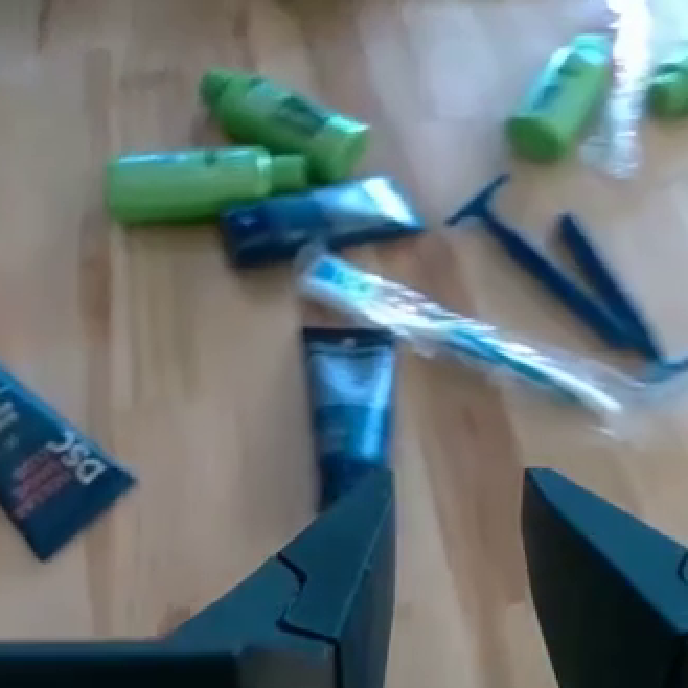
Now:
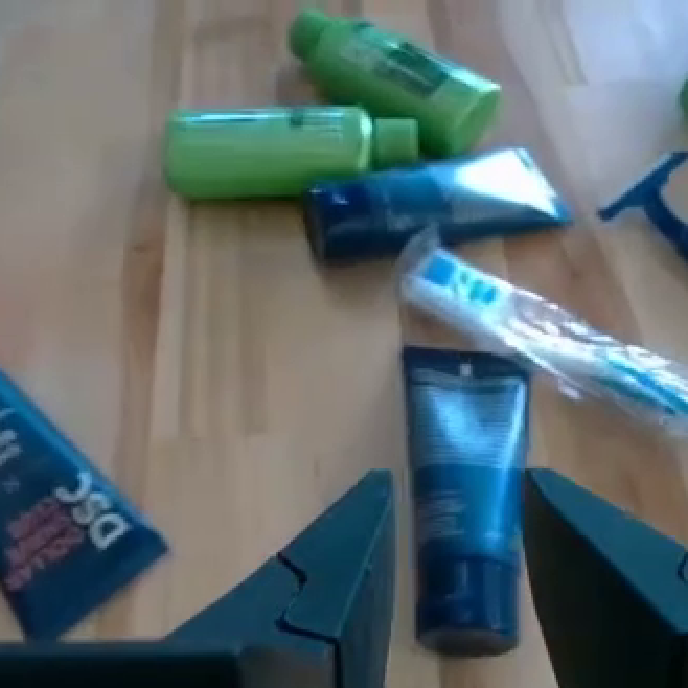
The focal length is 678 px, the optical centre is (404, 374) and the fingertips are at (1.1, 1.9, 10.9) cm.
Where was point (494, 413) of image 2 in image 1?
[370, 370]
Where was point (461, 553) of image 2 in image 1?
[347, 460]
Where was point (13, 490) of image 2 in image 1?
[14, 445]
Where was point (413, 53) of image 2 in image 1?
[299, 103]
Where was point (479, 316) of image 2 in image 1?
[357, 303]
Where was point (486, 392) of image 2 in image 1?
[363, 356]
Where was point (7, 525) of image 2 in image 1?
[12, 472]
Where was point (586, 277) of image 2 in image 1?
[435, 269]
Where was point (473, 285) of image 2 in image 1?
[351, 280]
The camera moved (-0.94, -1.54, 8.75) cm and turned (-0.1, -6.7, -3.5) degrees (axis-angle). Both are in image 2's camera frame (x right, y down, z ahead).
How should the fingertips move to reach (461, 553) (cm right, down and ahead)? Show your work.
Same point in image 1: (347, 460)
Lens distortion: small
Corrected for the turn = (347, 460) rotated by (0.1, 6.7, 3.5) degrees = (421, 457)
Disparity in y = 457 - 553 = -96 px
Pixels from centre = 457 - 374 = 83 px
Depth = (focal length * move down - pixels from centre * move ahead) / disparity = (678 * (-1.54) - 83 * 8.75) / (-96) = (-1044.12 - 726.25) / (-96) = -1770.37 / (-96) = 18.4 cm
Right of the camera = (x - centre x) * depth / focal length = (461 - 404) * 18.4 / 678 = 1.5 cm
Down from the camera = (y - centre y) * depth / focal length = (553 - 374) * 18.4 / 678 = 4.9 cm
Offset = (right, down, depth) - fingertips = (1.5, 4.9, 18.4) - (1.1, 1.9, 10.9) = (0.4, 3.0, 7.5) cm
Is that point where the fingertips would close? no
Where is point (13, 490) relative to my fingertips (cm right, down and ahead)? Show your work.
Same point in image 1: (14, 445)
Lens distortion: small
Corrected for the turn = (14, 445) rotated by (0.1, 6.7, 3.5) degrees = (110, 420)
Disparity in x = 110 - 13 = 97 px
Pixels from centre = 110 - 404 = -294 px
Depth = (focal length * move right - pixels from centre * move ahead) / disparity = (678 * (-0.94) - (-294) * 8.75) / 97 = (-637.32 - (-2572.5)) / 97 = 1935.18 / 97 = 20.0 cm
Right of the camera = (x - centre x) * depth / focal length = (13 - 404) * 20.0 / 678 = -11.5 cm
Down from the camera = (y - centre y) * depth / focal length = (490 - 374) * 20.0 / 678 = 3.4 cm
Offset = (right, down, depth) - fingertips = (-11.5, 3.4, 20.0) - (1.1, 1.9, 10.9) = (-12.6, 1.5, 9.1) cm
Is that point where the fingertips would close? no
